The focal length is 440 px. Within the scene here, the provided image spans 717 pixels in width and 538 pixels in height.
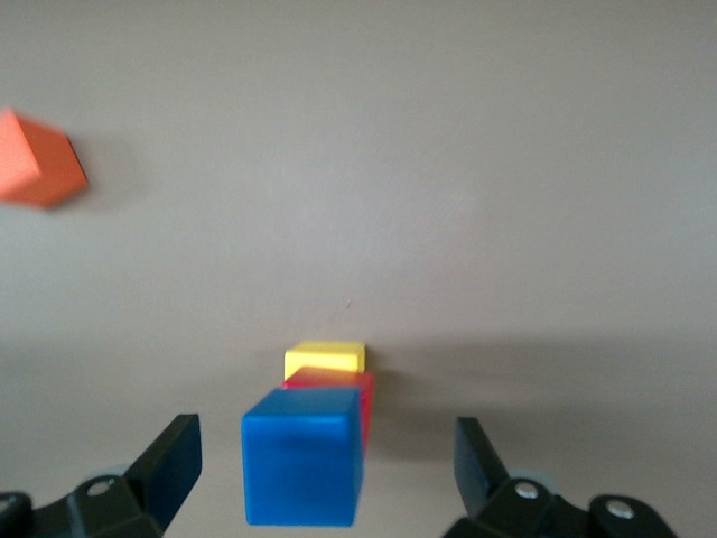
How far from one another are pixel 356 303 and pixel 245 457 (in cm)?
16.6

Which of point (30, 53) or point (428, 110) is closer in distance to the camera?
point (428, 110)

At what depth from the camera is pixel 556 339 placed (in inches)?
12.48

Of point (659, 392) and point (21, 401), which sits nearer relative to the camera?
point (659, 392)

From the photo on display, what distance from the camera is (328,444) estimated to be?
0.594 feet

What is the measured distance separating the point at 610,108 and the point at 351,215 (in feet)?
0.671

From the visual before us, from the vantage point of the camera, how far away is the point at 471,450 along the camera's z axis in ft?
0.411

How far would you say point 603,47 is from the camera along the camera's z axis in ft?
1.026

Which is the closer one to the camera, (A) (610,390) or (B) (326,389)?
(B) (326,389)

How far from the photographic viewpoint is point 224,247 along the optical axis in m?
0.348

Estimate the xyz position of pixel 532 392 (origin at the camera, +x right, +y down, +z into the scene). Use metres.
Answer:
(0.127, 0.090, 0.319)

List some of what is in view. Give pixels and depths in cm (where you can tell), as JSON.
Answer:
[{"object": "blue cube", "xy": [301, 471], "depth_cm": 18.2}, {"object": "red cube", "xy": [337, 380]}, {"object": "yellow cube", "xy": [325, 359], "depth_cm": 29.0}]

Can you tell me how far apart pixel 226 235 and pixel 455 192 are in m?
0.182

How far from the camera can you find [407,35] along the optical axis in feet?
1.080

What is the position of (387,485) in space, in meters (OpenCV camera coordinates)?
(0.020, 0.165, 0.332)

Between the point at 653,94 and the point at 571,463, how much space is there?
274 millimetres

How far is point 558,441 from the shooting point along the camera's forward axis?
0.317 meters

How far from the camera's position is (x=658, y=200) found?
0.308 m
